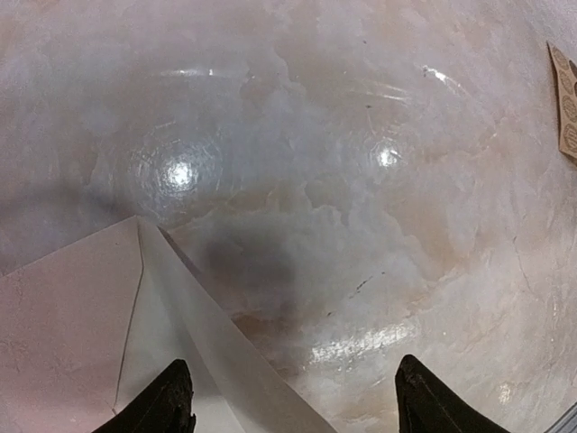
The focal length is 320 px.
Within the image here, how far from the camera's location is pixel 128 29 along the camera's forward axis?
0.115 m

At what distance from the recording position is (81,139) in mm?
110

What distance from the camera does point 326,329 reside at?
0.132 m

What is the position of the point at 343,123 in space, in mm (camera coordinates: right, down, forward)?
(24, -42, 137)

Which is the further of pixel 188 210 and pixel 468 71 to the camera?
pixel 468 71

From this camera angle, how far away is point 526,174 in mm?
169

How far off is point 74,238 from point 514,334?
0.821 ft

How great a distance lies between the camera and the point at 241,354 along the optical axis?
0.123m

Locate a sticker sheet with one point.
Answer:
(566,103)

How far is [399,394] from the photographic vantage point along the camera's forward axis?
74 mm

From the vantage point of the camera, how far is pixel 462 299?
0.151 meters

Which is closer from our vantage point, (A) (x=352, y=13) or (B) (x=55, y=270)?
(B) (x=55, y=270)

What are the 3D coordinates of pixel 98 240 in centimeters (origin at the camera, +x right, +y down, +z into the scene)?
(-7.6, 0.9, 11.1)

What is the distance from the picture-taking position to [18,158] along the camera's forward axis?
0.102m

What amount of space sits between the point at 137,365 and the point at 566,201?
0.299m

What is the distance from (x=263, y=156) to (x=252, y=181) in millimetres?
11

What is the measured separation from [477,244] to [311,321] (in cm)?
10.1
